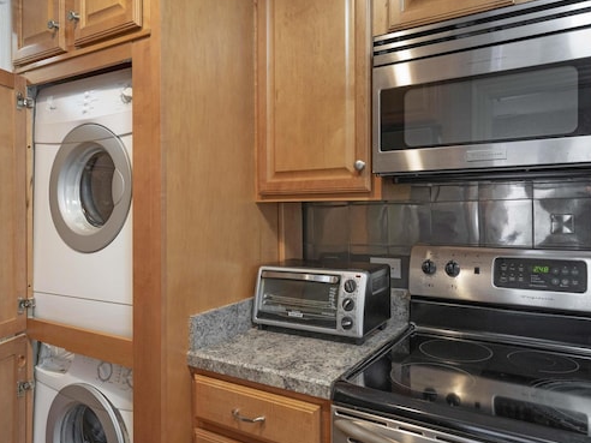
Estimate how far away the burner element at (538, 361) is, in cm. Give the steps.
Endpoints: (507, 357), (579, 367)
Actual size ≈ 21.7 cm
Size in the image = √((579 - 507)² + (367 - 357)²) = 73 px
Focal length ≈ 440 px
Distance from the camera = focal length × actual size / size in the image = 440 × 21.7 / 73 = 130.8 cm
